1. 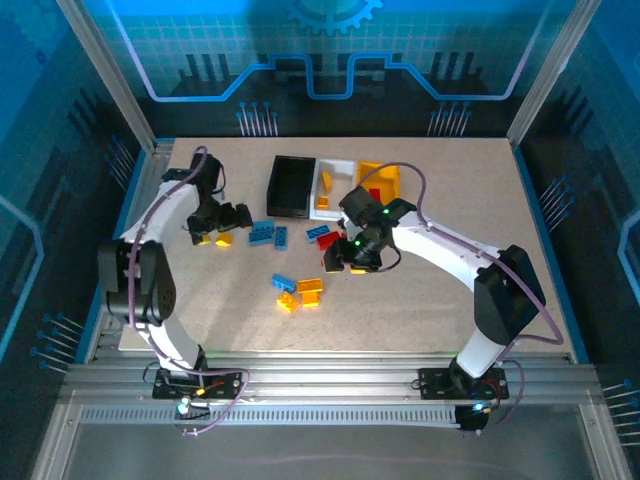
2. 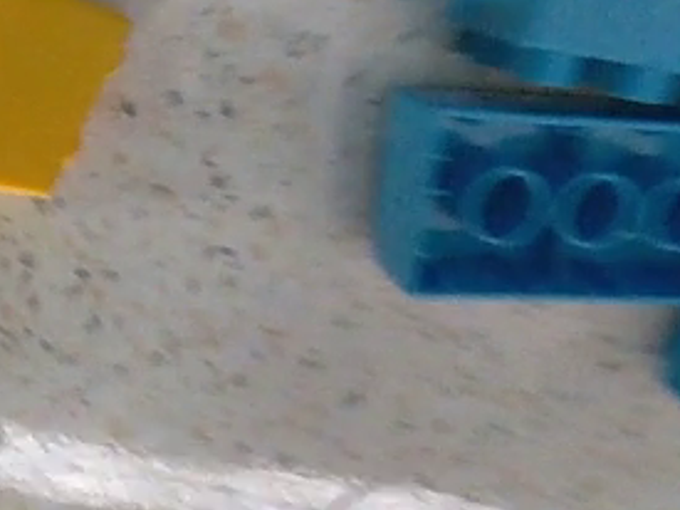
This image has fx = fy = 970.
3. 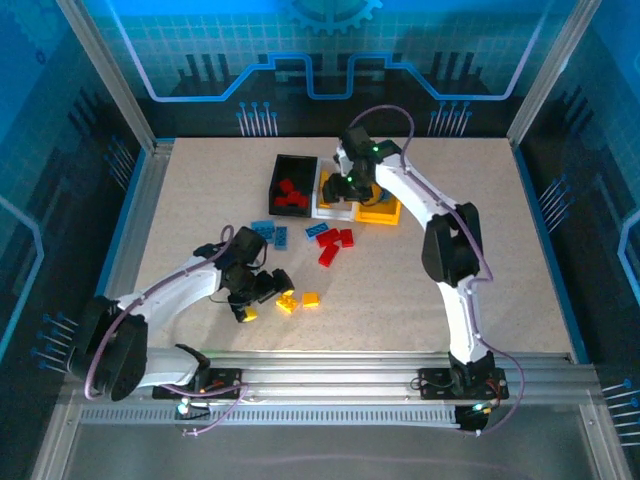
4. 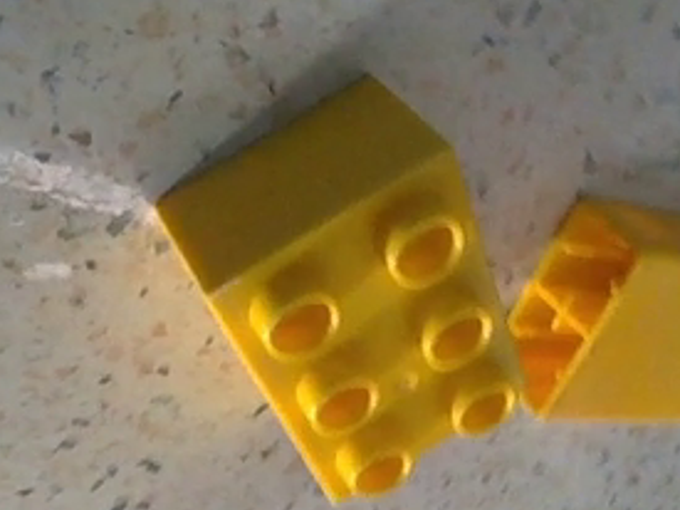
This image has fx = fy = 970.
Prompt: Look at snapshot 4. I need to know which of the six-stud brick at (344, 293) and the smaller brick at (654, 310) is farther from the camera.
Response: The smaller brick lies farther out.

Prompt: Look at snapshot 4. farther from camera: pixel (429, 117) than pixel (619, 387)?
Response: No.

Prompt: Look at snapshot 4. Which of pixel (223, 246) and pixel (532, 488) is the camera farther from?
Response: Pixel (532, 488) is deeper.

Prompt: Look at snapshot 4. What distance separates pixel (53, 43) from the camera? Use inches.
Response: 3.9 inches.

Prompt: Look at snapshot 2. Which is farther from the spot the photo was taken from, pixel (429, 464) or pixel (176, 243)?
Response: Pixel (429, 464) is the more distant one.

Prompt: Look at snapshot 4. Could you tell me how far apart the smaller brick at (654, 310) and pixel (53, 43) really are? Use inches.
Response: Estimated: 3.7 inches.

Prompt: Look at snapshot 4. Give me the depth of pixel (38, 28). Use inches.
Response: It's 3.8 inches away.

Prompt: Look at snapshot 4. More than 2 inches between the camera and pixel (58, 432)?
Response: Yes.

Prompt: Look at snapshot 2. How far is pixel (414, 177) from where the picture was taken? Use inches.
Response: I'd estimate 6.3 inches.

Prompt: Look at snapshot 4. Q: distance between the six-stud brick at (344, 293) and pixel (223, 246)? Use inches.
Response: That's roughly 0.6 inches.

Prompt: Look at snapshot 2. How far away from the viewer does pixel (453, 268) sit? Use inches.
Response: That's 6.5 inches.

